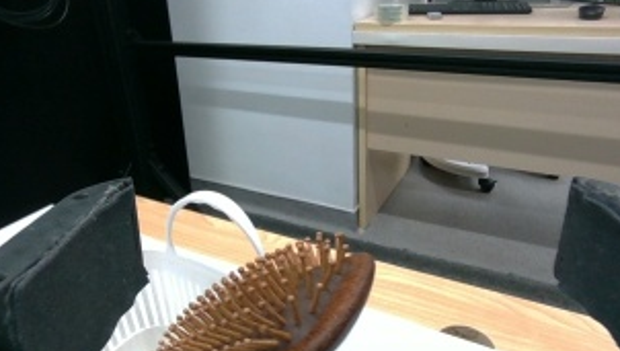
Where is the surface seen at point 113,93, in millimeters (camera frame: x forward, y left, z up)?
(1493, 661, 278)

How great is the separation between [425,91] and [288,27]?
0.482 metres

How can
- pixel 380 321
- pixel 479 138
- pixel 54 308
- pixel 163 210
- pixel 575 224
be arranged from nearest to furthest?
pixel 54 308
pixel 575 224
pixel 380 321
pixel 163 210
pixel 479 138

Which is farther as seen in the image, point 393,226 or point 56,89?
point 393,226

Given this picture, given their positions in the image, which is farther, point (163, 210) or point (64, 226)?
point (163, 210)

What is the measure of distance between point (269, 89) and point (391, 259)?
71.4 centimetres

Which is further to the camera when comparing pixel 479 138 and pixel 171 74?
pixel 171 74

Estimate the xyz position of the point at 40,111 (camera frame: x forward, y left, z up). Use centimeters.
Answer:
(138.3, 84.5, 20.0)

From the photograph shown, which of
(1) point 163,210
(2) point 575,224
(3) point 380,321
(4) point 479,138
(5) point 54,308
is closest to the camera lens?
(5) point 54,308

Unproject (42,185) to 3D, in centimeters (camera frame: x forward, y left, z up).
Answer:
(144.3, 87.2, -3.3)

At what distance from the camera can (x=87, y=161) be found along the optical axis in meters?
1.551

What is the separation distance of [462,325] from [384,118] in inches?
43.15

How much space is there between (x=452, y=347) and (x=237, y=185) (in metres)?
1.524

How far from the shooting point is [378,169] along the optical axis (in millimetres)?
1679

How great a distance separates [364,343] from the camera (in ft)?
1.203

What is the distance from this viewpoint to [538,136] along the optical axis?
1.258 metres

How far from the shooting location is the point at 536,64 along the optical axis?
0.891 meters

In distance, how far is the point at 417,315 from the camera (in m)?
0.423

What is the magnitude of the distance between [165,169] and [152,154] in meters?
0.068

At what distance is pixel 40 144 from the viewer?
1405mm

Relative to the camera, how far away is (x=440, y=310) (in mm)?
425

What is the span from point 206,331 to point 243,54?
1076 millimetres

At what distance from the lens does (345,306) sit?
0.181 metres
